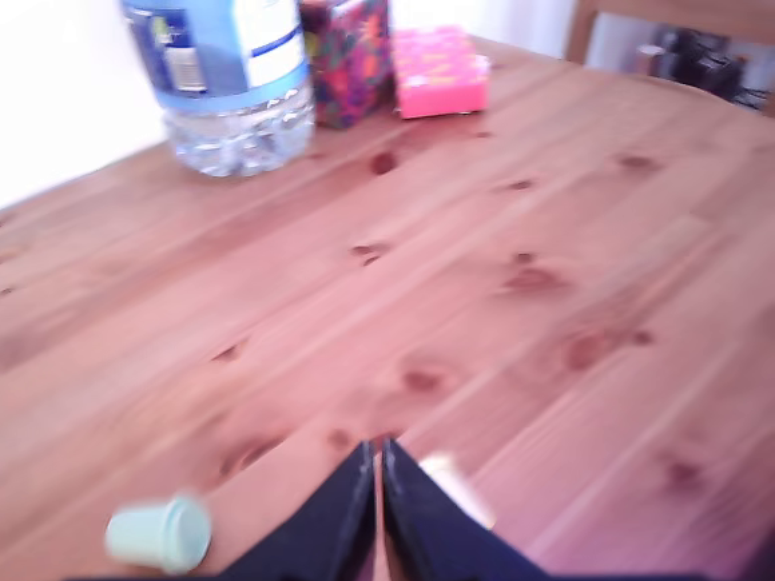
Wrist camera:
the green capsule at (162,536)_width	31 mm.
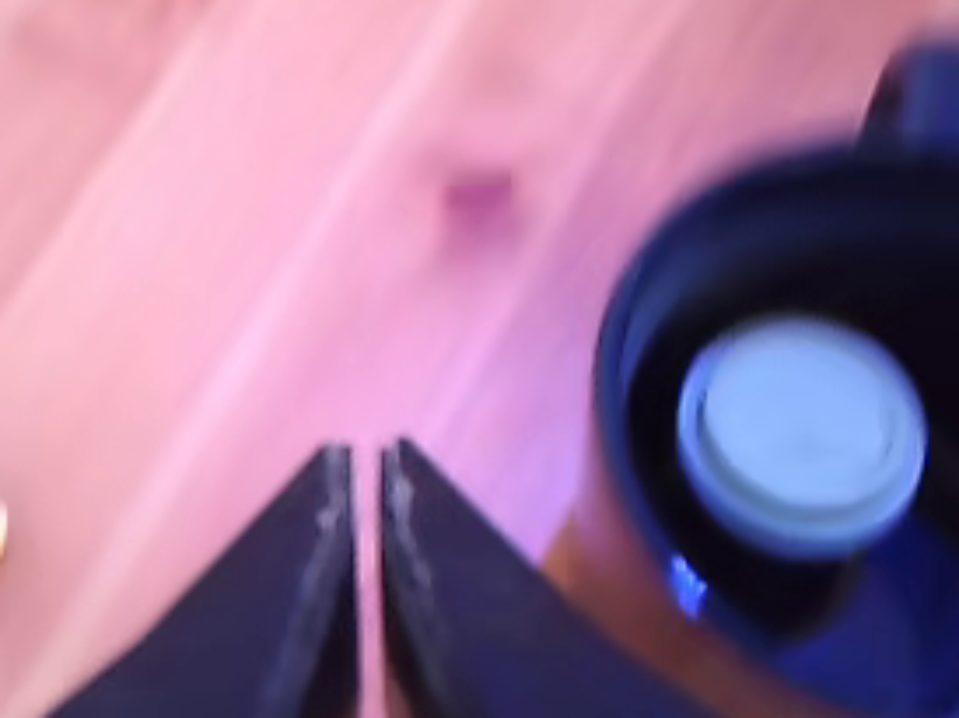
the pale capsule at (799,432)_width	36 mm.
